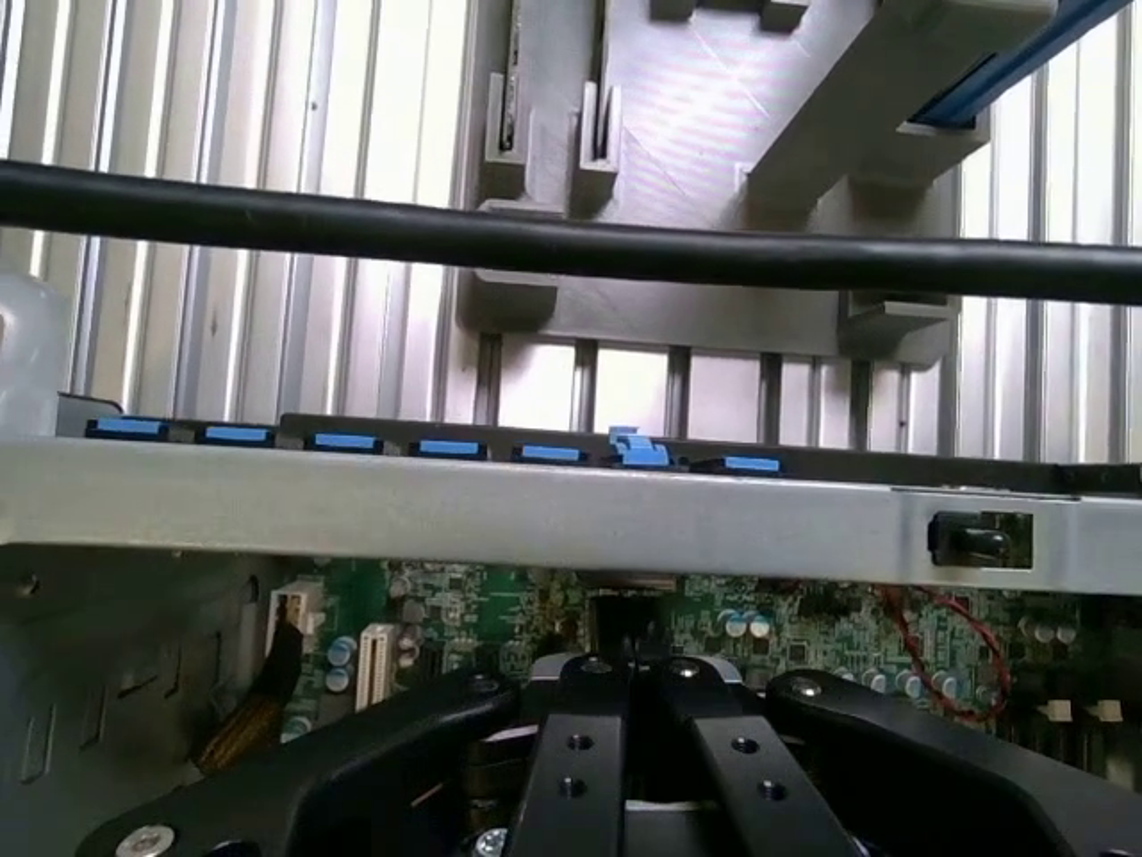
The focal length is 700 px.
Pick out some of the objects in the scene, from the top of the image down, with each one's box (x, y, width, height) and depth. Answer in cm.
1. blue clip: [912, 0, 218, 129]; 25.3 cm
2. blue clip: [91, 418, 75, 19]; 13.1 cm
3. blue clip: [203, 425, 66, 20]; 13.3 cm
4. blue clip: [608, 427, 63, 39]; 15.1 cm
5. blue clip: [312, 434, 68, 18]; 13.3 cm
6. blue clip: [418, 439, 66, 20]; 13.5 cm
7. blue clip: [517, 445, 68, 17]; 13.7 cm
8. blue clip: [723, 455, 57, 18]; 14.1 cm
9. green circuit board: [287, 559, 796, 166]; 26.3 cm
10. red wire: [881, 587, 131, 136]; 27.4 cm

